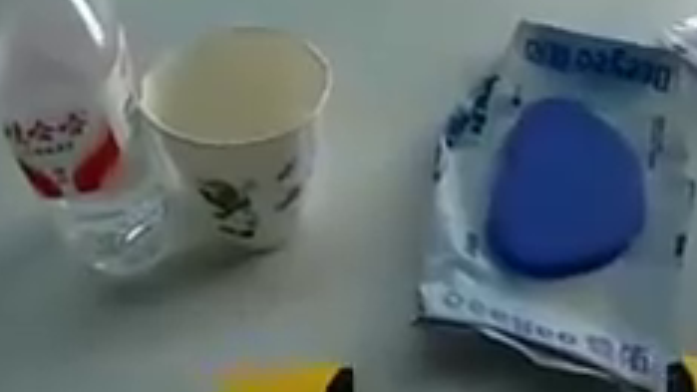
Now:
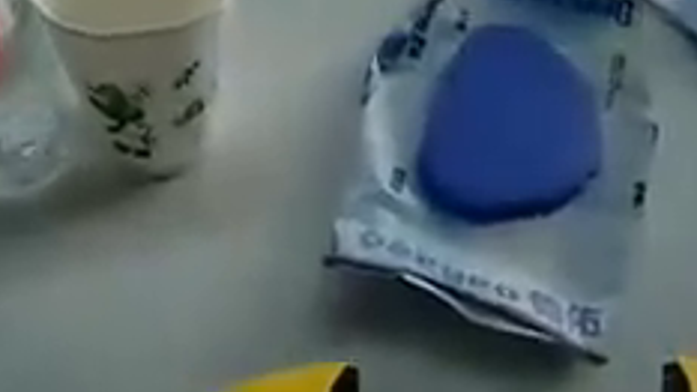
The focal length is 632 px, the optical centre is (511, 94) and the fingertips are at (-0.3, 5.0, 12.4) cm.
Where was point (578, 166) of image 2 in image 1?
[626, 223]
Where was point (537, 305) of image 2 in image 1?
[593, 347]
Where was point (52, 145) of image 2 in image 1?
[159, 227]
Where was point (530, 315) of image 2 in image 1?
[588, 356]
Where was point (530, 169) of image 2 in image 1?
[585, 228]
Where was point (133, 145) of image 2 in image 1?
[238, 227]
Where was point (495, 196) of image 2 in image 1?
[555, 254]
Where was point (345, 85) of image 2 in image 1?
[417, 161]
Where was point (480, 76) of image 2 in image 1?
[536, 148]
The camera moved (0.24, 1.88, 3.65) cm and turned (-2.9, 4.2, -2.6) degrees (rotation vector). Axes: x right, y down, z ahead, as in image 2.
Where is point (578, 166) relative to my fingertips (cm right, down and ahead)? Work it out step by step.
Match in image 1: (626, 223)
Lens distortion: too large to triangulate
Depth by eye ≈ 26.2 cm
Right of the camera = (x - centre x) × depth / focal length = (578 - 511) × 26.2 / 632 = 2.8 cm
Down from the camera = (y - centre y) × depth / focal length = (166 - 94) × 26.2 / 632 = 3.0 cm
Offset = (right, down, depth) - fingertips = (2.8, 3.0, 26.2) - (-0.3, 5.0, 12.4) = (3.1, -2.0, 13.8) cm
Would the fingertips close on that exact spot? no
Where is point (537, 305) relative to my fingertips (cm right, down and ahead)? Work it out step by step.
Match in image 1: (593, 347)
Lens distortion: too large to triangulate
Depth by eye ≈ 20.4 cm
Right of the camera ≈ 0.9 cm
Down from the camera ≈ 7.1 cm
Offset = (right, down, depth) - fingertips = (0.9, 7.1, 20.4) - (-0.3, 5.0, 12.4) = (1.2, 2.1, 8.0) cm
Would the fingertips close on that exact spot? no
